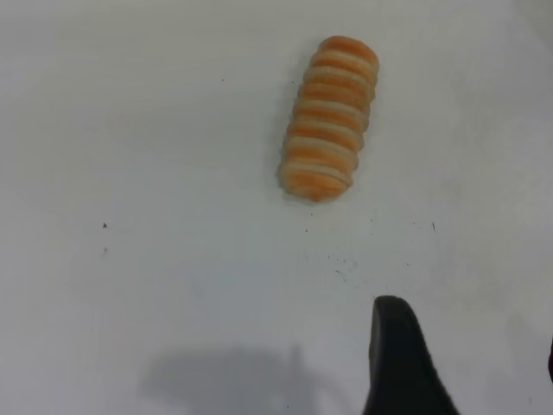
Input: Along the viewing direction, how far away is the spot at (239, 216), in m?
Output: 0.442 m
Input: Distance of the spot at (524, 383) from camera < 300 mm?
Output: nope
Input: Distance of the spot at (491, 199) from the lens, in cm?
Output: 45.7 cm
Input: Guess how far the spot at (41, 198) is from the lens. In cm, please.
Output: 43.7 cm
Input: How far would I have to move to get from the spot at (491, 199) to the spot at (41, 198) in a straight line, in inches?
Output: 14.8 in
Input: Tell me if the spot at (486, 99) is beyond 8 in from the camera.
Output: yep
